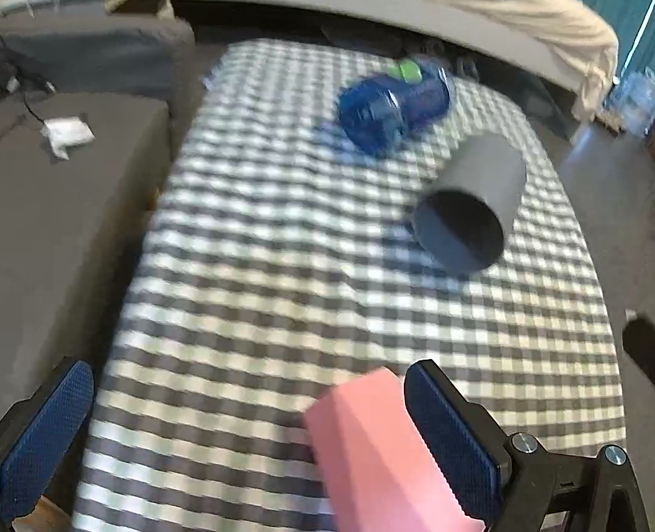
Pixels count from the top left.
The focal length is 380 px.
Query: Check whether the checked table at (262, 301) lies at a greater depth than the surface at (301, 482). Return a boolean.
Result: true
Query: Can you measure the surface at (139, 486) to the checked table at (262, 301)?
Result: about 0.133 metres
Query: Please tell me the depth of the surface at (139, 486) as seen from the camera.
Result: about 0.159 metres
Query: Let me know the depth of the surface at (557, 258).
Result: about 0.314 metres
